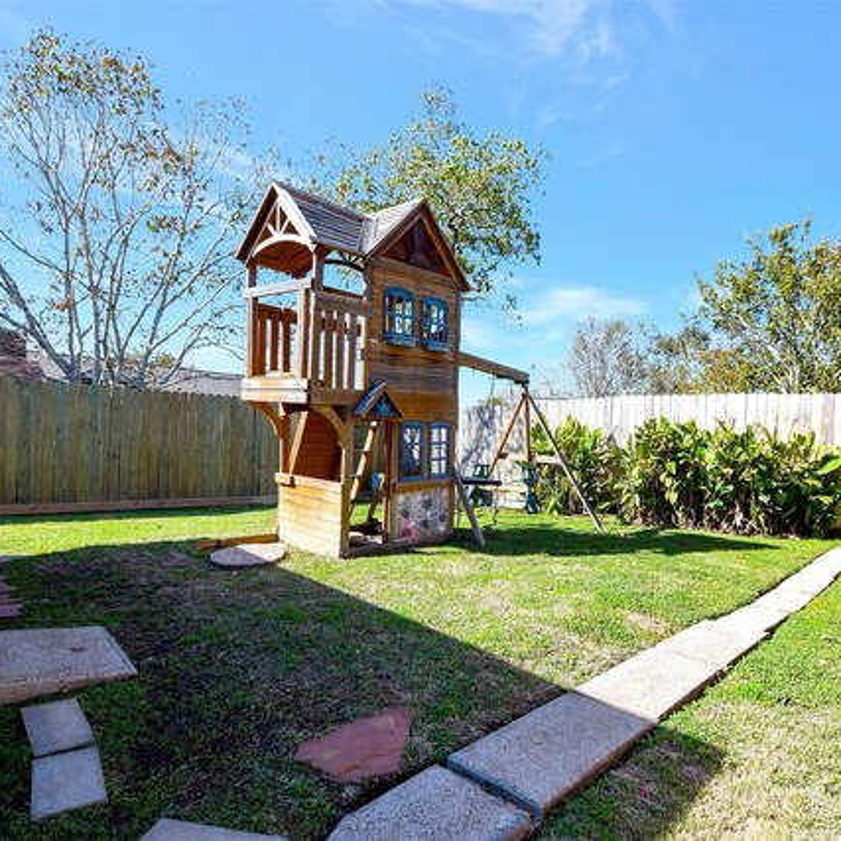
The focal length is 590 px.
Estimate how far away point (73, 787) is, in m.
2.240
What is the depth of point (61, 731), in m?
2.662
